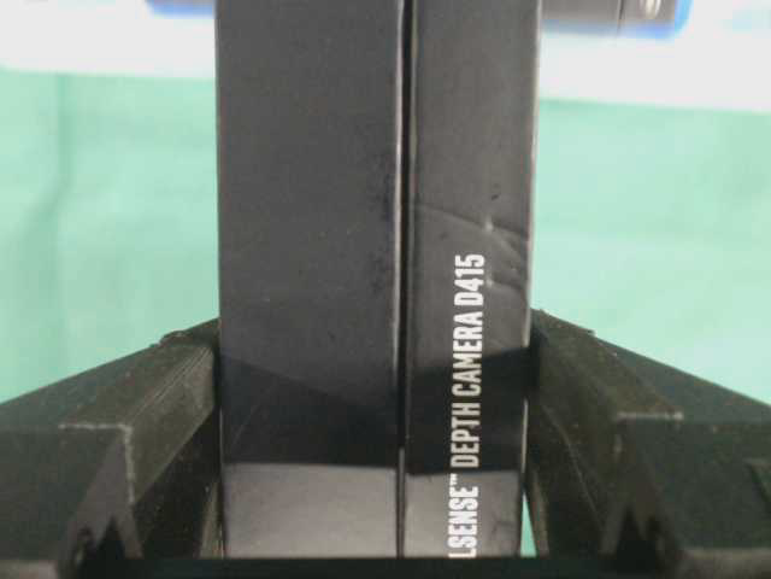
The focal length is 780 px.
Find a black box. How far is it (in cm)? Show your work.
Position in the image: (475, 48)
Opposite edges: (407, 276), (528, 280)
Apparent span = sqrt((528 - 407)^2 + (280 - 276)^2) = 121 px
Real span: about 1.7 cm
Depth = focal length * real span / apparent span = 780 * 1.7 / 121 = 11.0 cm
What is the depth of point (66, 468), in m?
0.083
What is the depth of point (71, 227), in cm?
46.8
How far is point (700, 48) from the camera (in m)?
0.411
